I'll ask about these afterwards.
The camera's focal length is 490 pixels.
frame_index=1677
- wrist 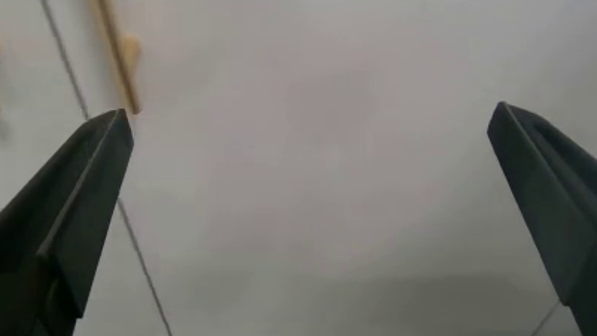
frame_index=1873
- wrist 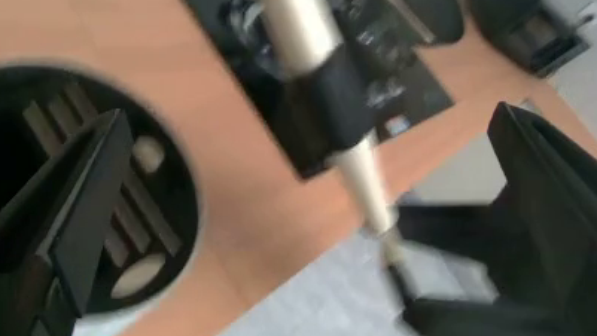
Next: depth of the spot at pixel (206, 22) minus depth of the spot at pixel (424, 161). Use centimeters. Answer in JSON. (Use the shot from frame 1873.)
{"value_cm": -31.6}

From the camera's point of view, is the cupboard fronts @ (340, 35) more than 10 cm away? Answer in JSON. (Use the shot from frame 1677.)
{"value": true}

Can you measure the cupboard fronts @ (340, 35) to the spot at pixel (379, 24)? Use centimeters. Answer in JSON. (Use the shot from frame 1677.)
{"value_cm": 2.1}

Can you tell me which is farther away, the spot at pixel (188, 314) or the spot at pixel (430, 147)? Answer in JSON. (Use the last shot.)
{"value": "spot at pixel (430, 147)"}

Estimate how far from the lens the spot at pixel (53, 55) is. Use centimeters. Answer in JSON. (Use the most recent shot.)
{"value_cm": 50.2}

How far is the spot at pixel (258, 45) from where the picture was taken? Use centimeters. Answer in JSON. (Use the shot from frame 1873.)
{"value_cm": 81.4}

